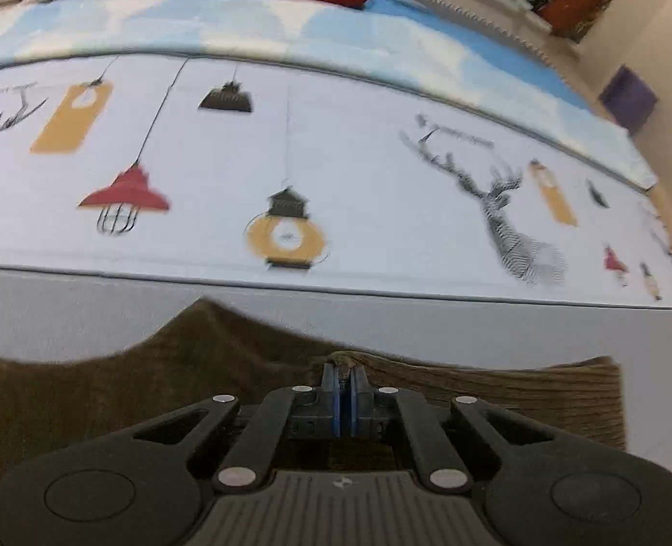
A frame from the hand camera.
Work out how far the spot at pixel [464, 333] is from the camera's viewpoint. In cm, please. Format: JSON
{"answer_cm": 28.2}
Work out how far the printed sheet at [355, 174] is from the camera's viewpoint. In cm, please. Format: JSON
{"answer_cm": 34.0}
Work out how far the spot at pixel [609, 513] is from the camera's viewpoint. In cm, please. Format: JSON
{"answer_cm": 3.8}
